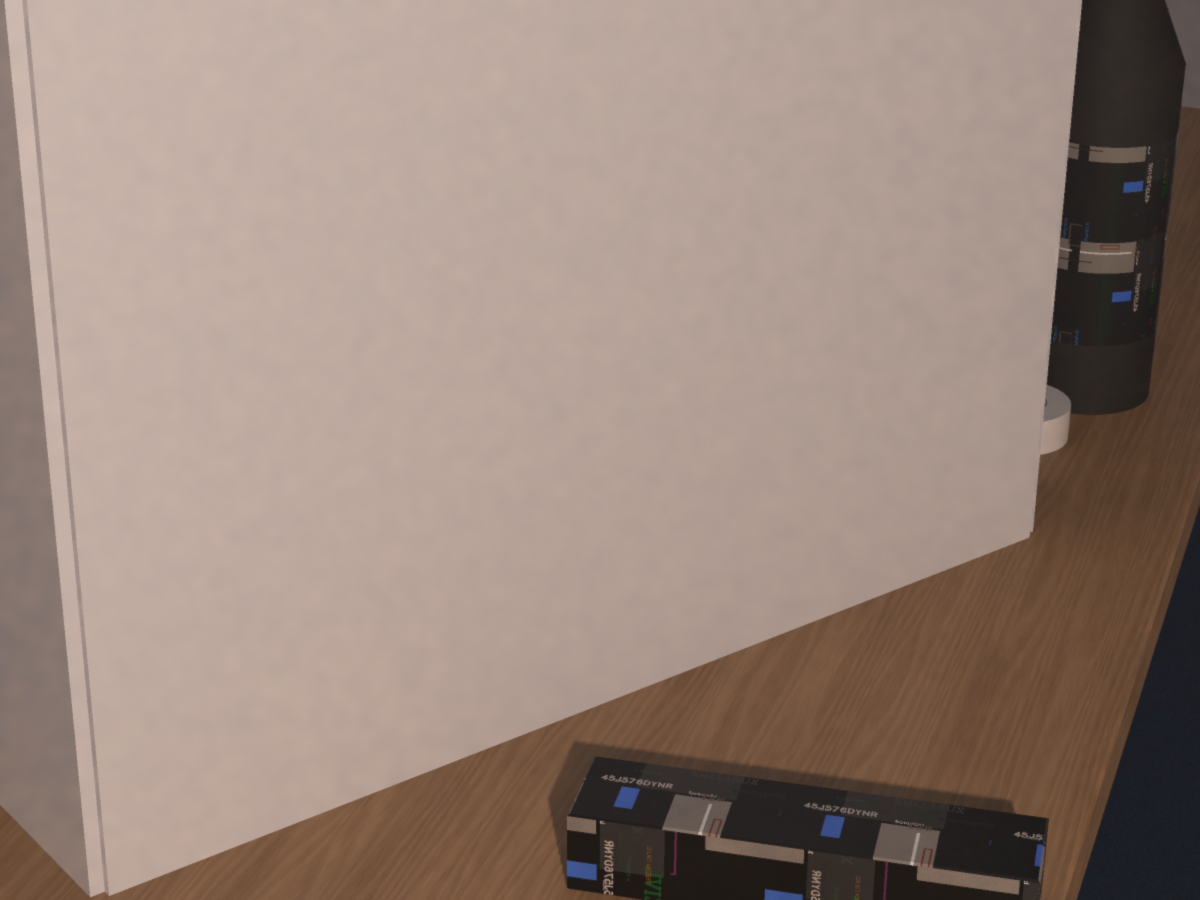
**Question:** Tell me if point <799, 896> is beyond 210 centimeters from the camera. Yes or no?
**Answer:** no

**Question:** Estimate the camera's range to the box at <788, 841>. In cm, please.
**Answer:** Roughly 90.7 centimeters.

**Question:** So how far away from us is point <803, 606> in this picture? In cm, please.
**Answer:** About 111.8 centimeters from the camera.

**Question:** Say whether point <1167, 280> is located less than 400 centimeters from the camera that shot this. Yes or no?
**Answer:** yes

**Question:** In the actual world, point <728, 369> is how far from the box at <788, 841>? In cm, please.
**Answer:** roughly 21.9 centimeters

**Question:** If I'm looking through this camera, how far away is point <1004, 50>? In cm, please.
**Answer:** About 107.2 centimeters from the camera.

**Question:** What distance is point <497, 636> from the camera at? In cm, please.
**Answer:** About 100.7 centimeters from the camera.

